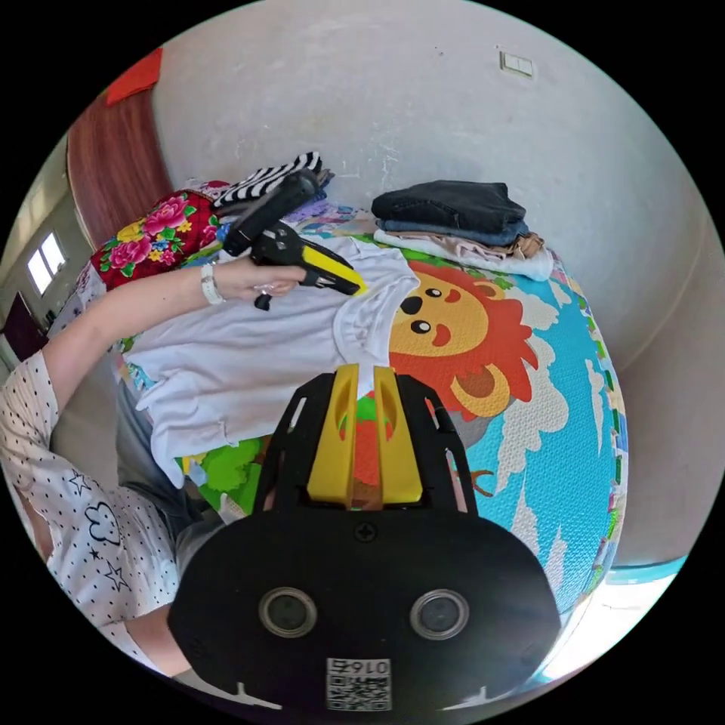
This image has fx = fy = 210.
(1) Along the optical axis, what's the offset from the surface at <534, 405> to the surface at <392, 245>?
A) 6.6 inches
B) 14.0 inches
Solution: B
